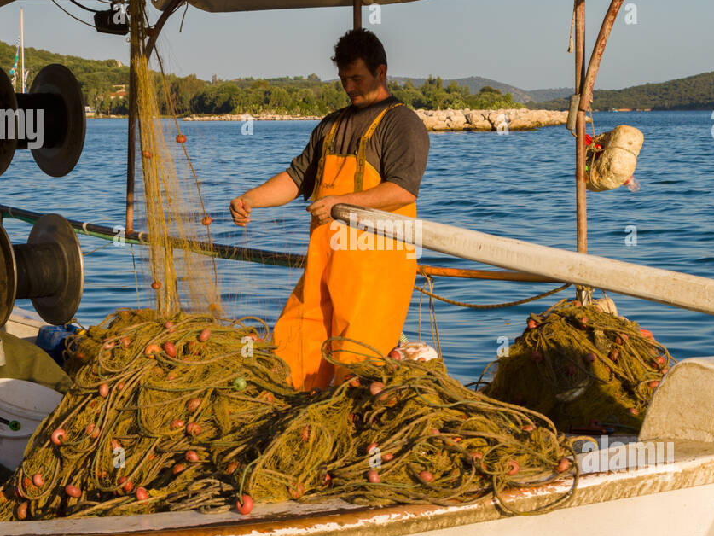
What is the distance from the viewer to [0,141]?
232 inches

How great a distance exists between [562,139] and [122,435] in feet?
248

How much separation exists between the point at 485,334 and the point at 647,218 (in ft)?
44.5

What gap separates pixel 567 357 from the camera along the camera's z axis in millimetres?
4766

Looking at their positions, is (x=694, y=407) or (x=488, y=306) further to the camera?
(x=488, y=306)

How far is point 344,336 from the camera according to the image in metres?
4.41

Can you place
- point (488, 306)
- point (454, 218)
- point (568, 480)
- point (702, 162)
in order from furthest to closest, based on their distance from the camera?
point (702, 162), point (454, 218), point (488, 306), point (568, 480)

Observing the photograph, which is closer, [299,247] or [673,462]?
[673,462]

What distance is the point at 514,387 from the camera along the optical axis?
4.92m

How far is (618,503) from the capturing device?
11.0 feet

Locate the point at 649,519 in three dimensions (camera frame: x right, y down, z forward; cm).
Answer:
(95, 82, 342)

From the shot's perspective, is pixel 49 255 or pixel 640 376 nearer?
pixel 640 376

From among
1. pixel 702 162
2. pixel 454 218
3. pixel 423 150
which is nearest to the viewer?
pixel 423 150

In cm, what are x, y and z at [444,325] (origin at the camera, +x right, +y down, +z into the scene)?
(93, 61, 1129)

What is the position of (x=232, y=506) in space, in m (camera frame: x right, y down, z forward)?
(-0.39, 0.74, 3.29)

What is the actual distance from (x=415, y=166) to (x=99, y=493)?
1841mm

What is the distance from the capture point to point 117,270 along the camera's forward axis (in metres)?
15.8

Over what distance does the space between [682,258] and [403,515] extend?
1454cm

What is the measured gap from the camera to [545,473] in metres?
3.31

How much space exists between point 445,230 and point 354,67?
4.85ft

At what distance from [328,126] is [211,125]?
1.17 m

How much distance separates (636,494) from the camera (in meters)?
3.34

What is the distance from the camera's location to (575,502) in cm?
329
